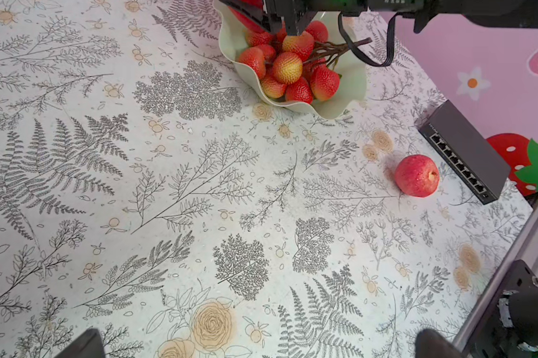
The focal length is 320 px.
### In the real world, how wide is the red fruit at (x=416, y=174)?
~5.7 centimeters.

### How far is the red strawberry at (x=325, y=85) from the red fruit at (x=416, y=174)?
~17.1 centimeters.

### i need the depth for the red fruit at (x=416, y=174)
~42.8 centimeters.

